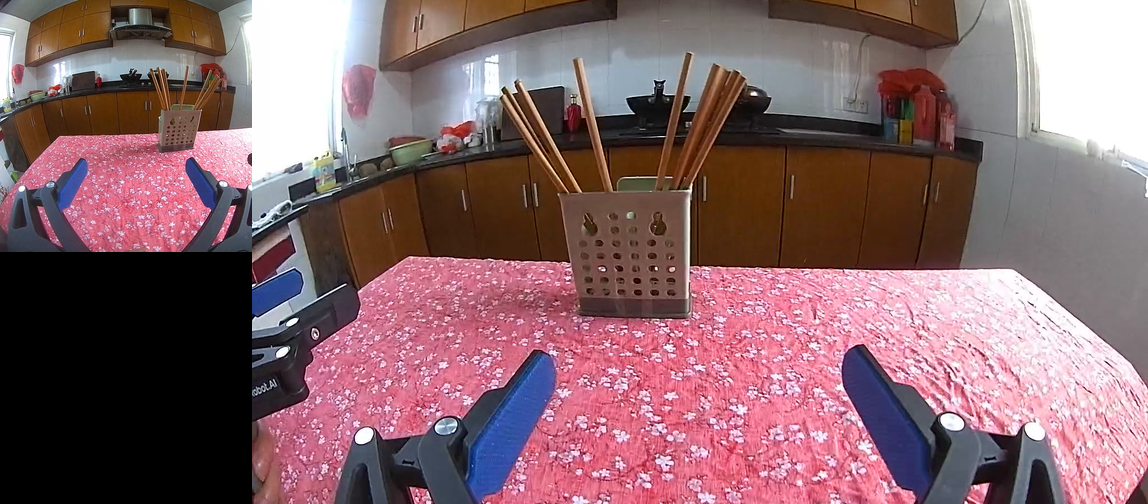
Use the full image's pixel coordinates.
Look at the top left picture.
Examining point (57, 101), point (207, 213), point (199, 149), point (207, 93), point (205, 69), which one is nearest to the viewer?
point (207, 213)

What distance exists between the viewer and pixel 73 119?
153.3cm

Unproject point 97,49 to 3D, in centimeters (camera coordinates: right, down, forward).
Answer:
(-52.3, -131.5, 170.5)

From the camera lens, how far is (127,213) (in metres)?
0.187

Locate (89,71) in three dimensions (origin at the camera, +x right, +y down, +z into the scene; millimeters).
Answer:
(-622, -907, 1803)

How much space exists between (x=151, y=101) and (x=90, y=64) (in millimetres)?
1251

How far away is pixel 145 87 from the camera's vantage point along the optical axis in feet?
4.570

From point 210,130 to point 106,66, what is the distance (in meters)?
2.035

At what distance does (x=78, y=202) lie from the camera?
211mm

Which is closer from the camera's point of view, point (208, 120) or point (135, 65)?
point (208, 120)

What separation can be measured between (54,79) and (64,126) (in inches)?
41.97

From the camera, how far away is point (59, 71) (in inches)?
71.73

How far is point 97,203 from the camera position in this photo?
0.212 m

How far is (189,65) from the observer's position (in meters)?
1.760

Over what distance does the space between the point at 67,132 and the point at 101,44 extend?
1434 mm

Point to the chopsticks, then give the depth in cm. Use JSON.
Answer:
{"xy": [163, 87], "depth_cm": 26.8}

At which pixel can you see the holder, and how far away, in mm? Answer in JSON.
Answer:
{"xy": [179, 130], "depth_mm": 349}

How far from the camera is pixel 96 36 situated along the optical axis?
1309mm

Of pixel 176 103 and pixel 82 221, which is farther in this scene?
pixel 176 103
